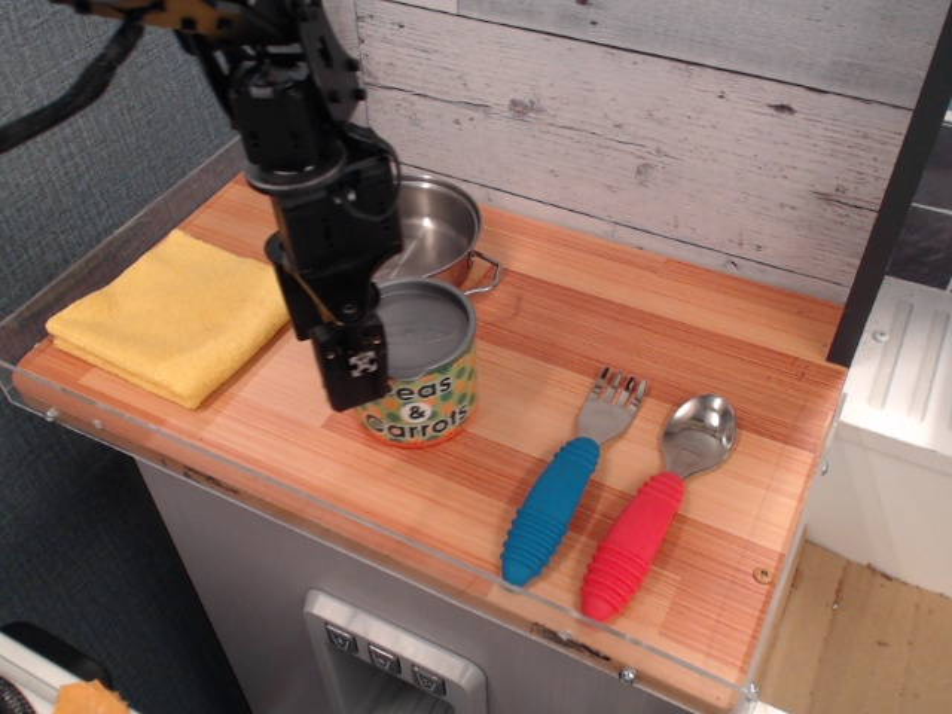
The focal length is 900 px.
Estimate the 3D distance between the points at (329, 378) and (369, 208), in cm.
7.1
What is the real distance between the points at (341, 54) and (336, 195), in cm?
5.3
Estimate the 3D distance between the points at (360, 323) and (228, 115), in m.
0.093
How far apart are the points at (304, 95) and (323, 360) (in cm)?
10.4
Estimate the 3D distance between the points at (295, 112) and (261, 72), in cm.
2.2
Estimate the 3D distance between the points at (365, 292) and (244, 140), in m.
0.072
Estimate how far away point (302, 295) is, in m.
0.427
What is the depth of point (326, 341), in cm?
36.0
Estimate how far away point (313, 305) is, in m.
0.433
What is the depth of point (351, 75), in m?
0.347
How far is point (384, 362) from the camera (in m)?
0.378
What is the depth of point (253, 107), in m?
0.326
